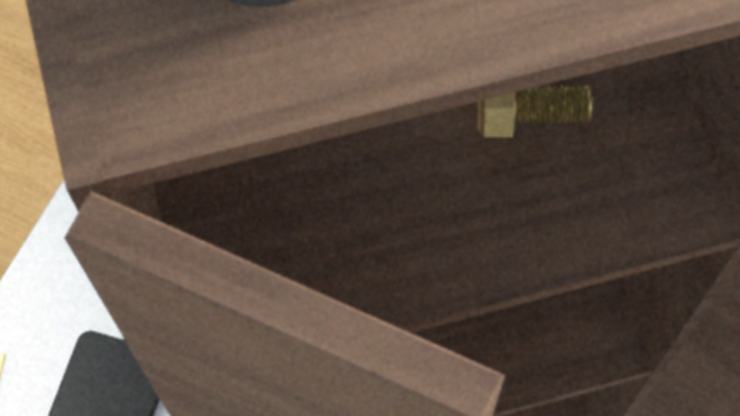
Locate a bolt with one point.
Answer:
[533,109]

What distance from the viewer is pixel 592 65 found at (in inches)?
16.01

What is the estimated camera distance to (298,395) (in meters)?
0.43

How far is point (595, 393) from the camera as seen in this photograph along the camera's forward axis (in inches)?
38.83

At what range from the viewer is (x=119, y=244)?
1.261 feet

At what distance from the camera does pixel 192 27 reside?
405mm

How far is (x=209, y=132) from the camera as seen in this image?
39.5 centimetres

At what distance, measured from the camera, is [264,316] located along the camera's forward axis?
0.38 metres

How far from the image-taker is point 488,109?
606mm
